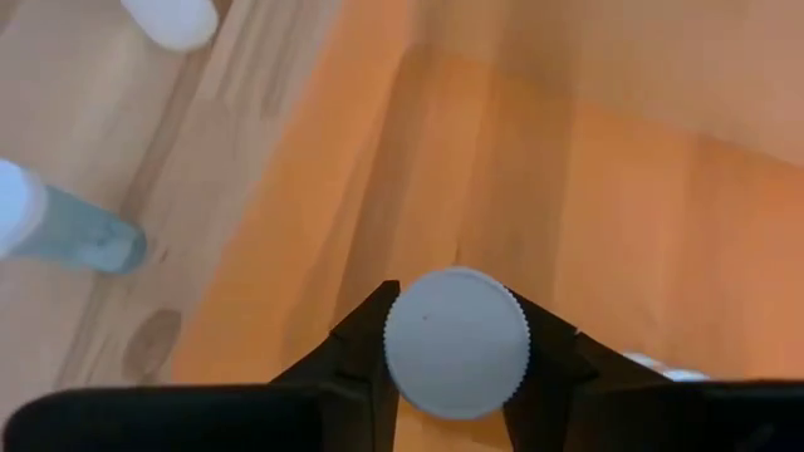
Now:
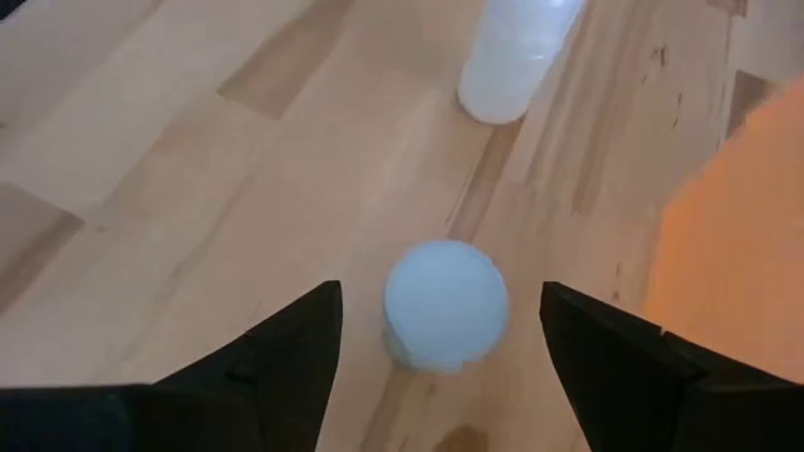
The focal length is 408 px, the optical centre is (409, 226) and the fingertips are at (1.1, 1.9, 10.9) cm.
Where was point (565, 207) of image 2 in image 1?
[255, 114]
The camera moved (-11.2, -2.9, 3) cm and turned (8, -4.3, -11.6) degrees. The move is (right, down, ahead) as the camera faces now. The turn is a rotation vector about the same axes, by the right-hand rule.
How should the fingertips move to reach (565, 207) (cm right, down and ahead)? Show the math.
In image 1: (255, 114)
Lens distortion: small
With the camera's turn undone = (255, 114) rotated by (-8, 4.3, 11.6) degrees = (312, 151)
Disparity in x = 312 - 565 = -253 px
Pixels from centre = 312 - 409 = -97 px
Depth = (focal length * move right - pixels from centre * move ahead) / disparity = (408 * (-11.2) - (-97) * 3) / (-253) = (-4569.6 - (-291)) / (-253) = -4278.6 / (-253) = 16.9 cm
Right of the camera = (x - centre x) * depth / focal length = (565 - 409) * 16.9 / 408 = 6.5 cm
Down from the camera = (y - centre y) * depth / focal length = (207 - 226) * 16.9 / 408 = -0.8 cm
From the fingertips = (right, down, depth) - fingertips = (6.5, -0.8, 16.9) - (1.1, 1.9, 10.9) = (5.4, -2.7, 6.0) cm
If I closed now, would that point be between the fingertips? no
